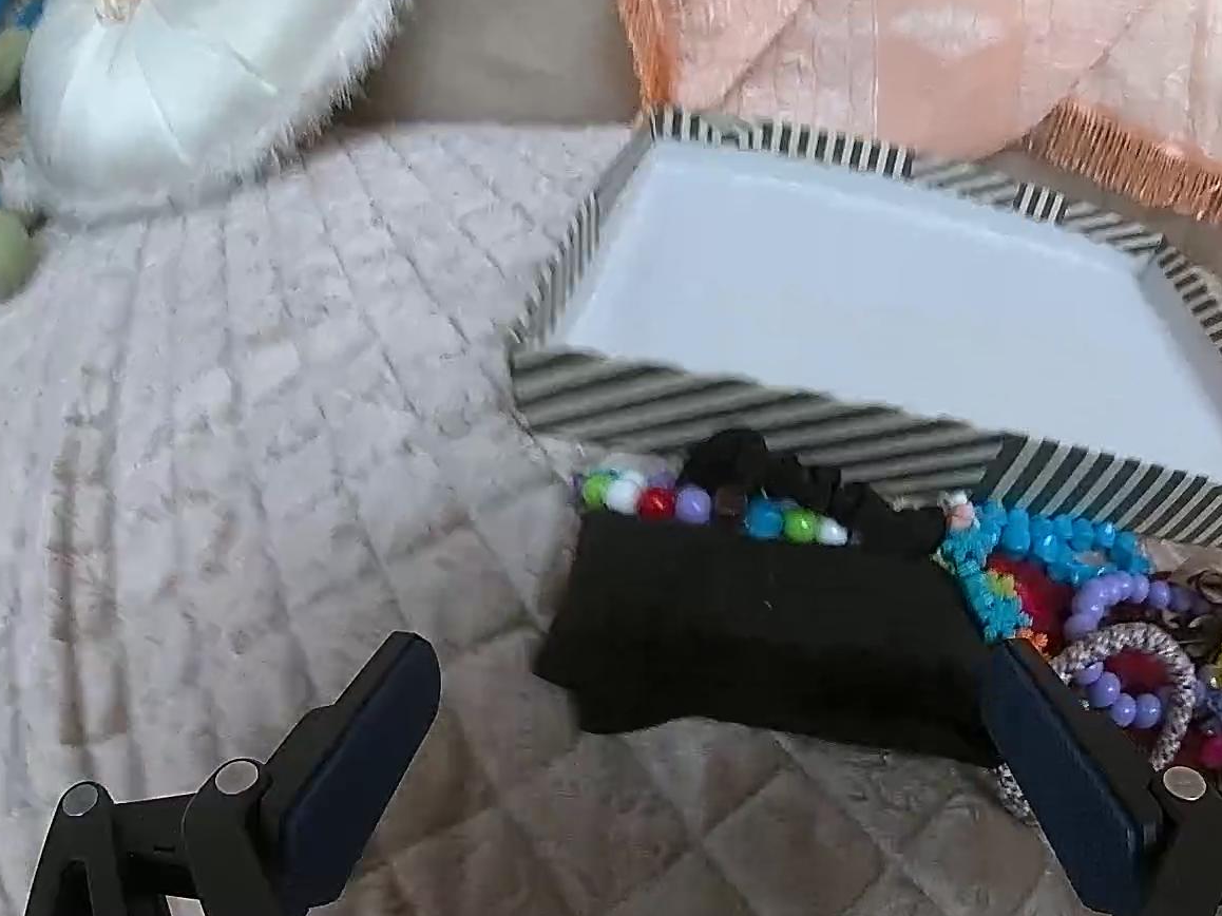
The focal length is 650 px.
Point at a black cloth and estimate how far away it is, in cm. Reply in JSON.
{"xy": [855, 646], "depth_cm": 13.0}
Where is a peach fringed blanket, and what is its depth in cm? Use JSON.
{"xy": [995, 26], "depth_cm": 32.6}
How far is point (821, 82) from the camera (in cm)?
38.4
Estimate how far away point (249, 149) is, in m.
0.296
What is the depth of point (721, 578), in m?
0.142
